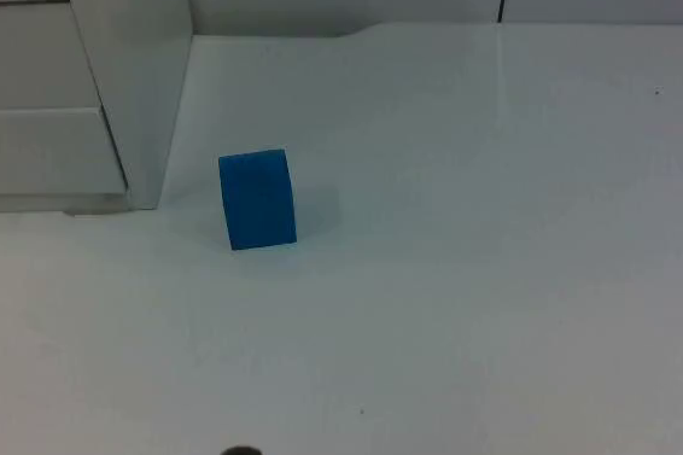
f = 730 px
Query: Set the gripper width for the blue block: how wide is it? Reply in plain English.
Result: The width of the blue block is 0.048 m.
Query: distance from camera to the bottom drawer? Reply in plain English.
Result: Measured from the camera, the bottom drawer is 0.530 m away.
